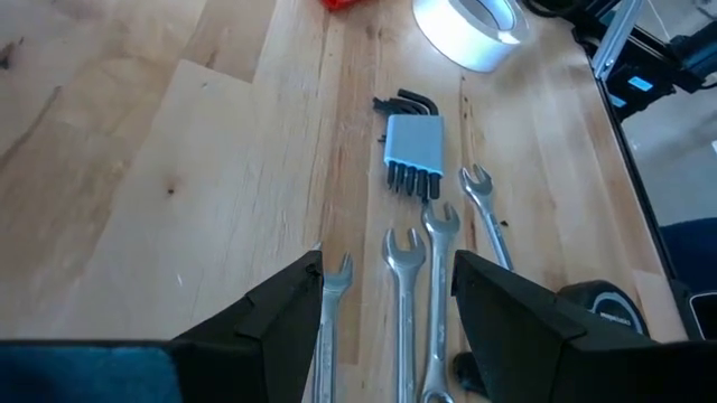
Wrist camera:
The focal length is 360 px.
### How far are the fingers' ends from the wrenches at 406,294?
11.1 centimeters

